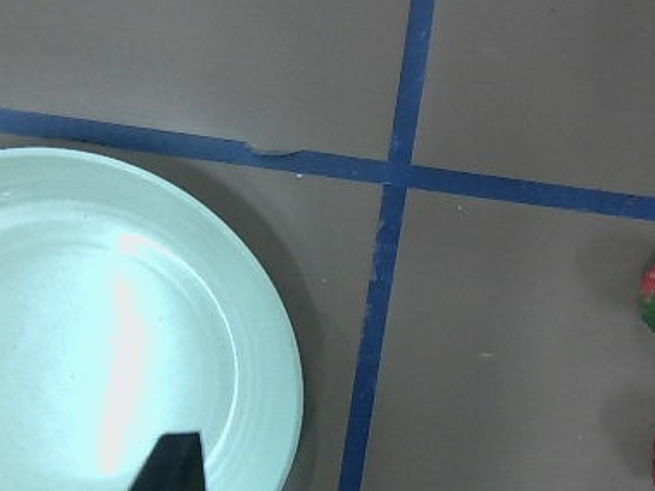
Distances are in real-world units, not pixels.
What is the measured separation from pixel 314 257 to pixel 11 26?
0.152m

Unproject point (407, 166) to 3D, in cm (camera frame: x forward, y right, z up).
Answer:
(33.5, 3.3, 3.3)

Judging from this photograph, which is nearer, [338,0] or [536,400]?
[338,0]

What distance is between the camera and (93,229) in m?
0.334

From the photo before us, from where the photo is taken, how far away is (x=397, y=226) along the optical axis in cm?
33.9

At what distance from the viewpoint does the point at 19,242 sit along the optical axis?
0.337 metres

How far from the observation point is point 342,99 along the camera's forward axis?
0.331 m

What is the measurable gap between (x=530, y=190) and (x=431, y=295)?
0.061 m

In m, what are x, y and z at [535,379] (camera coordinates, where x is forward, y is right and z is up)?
(0.348, 0.091, -0.059)

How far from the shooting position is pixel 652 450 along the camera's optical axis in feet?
1.156

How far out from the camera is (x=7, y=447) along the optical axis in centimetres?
35.3

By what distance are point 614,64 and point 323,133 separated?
123 mm

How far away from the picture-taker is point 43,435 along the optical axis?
0.352 m

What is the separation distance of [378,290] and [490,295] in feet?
0.158

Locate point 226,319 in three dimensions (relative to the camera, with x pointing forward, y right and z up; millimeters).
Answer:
(337, -41, -31)

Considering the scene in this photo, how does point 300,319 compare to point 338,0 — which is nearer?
point 338,0

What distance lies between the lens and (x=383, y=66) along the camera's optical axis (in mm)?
329

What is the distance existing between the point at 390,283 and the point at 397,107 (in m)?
0.074

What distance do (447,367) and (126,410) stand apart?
0.138 metres

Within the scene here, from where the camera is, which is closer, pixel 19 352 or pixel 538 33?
pixel 538 33

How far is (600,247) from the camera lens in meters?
0.338
